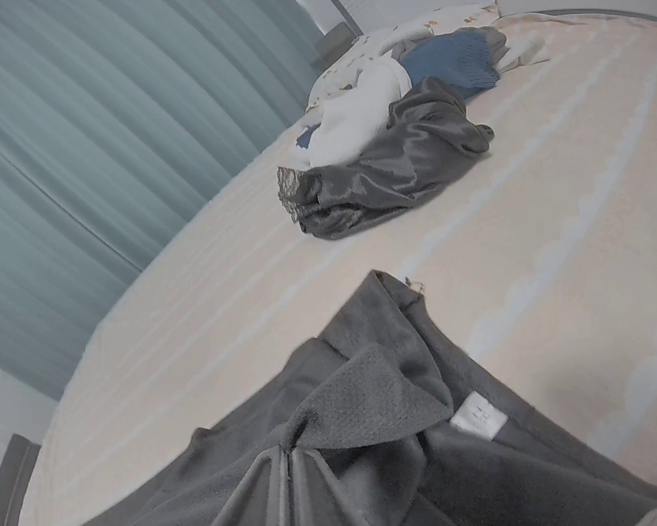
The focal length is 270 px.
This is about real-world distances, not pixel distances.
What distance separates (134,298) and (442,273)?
103.4 cm

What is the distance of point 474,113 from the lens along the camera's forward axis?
30.6 cm

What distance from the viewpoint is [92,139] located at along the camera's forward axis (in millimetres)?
966

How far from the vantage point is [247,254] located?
37.9 centimetres

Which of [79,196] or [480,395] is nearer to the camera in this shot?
[480,395]

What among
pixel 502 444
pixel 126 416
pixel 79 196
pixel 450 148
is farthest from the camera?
pixel 79 196

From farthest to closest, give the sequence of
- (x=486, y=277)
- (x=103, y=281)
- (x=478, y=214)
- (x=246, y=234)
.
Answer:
1. (x=103, y=281)
2. (x=246, y=234)
3. (x=478, y=214)
4. (x=486, y=277)

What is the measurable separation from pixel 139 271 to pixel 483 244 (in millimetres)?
1634

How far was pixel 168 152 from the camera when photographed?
1.163 meters

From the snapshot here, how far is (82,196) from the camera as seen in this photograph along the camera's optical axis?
3.376 ft

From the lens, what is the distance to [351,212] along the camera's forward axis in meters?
0.260

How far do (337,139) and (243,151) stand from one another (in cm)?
120.4

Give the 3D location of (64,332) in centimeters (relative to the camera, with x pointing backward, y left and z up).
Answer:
(-117.5, 172.9, -38.6)

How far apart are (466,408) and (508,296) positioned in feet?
0.219

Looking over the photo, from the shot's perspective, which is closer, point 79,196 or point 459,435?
point 459,435

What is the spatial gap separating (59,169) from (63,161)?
2.05 inches

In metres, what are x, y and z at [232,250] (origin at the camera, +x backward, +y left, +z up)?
(-0.434, 0.161, 0.024)

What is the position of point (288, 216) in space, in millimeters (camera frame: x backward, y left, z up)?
(-384, 56, 67)

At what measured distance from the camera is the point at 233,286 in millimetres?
334

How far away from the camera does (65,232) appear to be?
1.034 meters

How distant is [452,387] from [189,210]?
1.471 m

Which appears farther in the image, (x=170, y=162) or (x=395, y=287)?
(x=170, y=162)

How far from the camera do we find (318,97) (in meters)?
1.005
